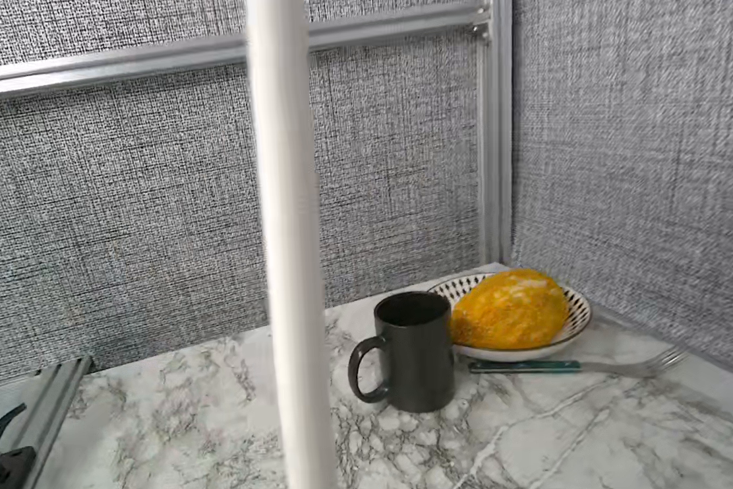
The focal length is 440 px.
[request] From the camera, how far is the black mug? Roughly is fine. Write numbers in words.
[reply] Four hundred fifty-eight millimetres.
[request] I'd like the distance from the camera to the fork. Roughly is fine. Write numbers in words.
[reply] Four hundred seventy-two millimetres.
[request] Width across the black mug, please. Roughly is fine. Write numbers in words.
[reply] One hundred one millimetres.
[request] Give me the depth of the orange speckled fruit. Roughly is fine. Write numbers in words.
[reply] Five hundred three millimetres.
